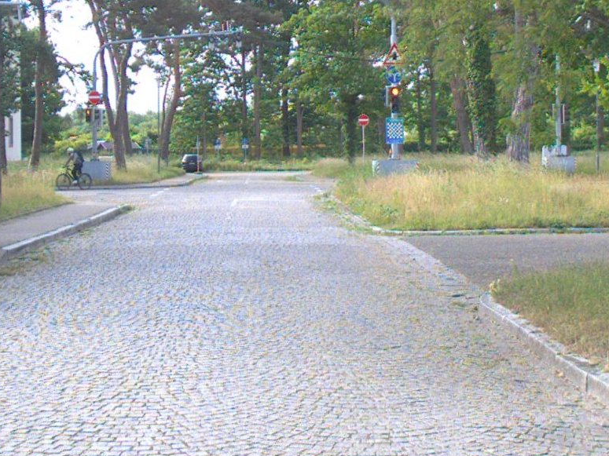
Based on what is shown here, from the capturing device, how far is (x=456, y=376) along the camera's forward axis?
8949mm

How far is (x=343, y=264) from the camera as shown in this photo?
17.3m

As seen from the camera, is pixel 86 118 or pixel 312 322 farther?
pixel 86 118

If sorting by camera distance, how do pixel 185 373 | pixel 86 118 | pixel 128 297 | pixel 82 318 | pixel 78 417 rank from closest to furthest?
pixel 78 417
pixel 185 373
pixel 82 318
pixel 128 297
pixel 86 118

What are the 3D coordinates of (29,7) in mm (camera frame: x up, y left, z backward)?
(9565, 12508, -57111)

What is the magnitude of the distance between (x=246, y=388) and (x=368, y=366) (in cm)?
118

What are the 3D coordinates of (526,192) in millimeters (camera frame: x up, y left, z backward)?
(708, -4640, -26609)

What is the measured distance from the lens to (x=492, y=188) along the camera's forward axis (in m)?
27.8

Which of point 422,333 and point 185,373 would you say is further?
point 422,333

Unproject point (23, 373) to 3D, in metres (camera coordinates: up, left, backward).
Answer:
(-0.97, 1.98, -8.94)

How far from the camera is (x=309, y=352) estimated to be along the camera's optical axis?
9721mm

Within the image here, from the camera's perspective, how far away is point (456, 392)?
8.26m

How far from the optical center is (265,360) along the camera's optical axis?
9.29m

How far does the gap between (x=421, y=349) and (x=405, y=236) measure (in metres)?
13.1

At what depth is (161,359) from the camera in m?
9.32

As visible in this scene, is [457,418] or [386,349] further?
[386,349]

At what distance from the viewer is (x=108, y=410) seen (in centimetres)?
758

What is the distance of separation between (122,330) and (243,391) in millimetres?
3279

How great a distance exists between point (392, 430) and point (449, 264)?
10.6m

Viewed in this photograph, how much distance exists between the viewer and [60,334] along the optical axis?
35.5 ft

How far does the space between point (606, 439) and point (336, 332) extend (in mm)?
4154

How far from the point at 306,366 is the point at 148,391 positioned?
150cm

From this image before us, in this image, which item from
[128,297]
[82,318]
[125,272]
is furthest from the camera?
[125,272]
